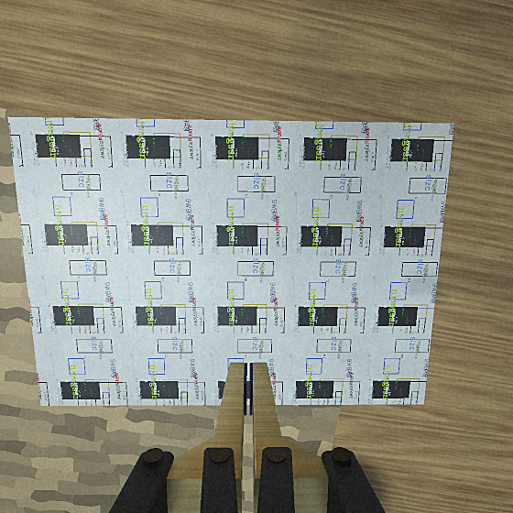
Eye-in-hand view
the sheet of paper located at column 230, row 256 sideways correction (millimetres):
left 13
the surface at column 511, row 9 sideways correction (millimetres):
right 169
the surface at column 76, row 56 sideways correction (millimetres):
left 110
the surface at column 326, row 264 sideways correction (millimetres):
right 56
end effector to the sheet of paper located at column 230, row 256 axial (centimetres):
13
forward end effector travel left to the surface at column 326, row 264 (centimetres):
13
